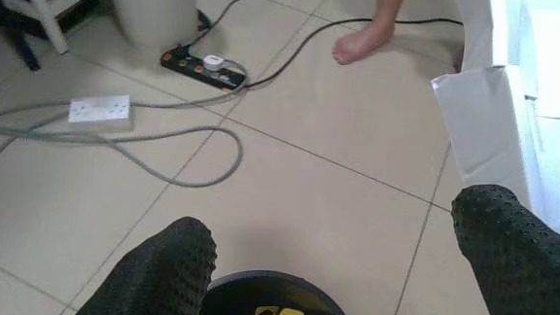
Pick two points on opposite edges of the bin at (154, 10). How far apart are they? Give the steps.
Actual span ~ 20.8 cm
Edge pixels: (116, 10), (196, 10)
Span in the image = 196 - 116 = 80 px
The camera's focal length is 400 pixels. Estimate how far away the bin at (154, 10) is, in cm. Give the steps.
Depth = focal length * actual span / span in the image = 400 * 20.8 / 80 = 104.0 cm
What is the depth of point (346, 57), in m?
1.187
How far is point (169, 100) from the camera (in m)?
1.023
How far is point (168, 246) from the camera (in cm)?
8.0
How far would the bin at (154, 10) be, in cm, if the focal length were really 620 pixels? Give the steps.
Depth = focal length * actual span / span in the image = 620 * 20.8 / 80 = 161.2 cm
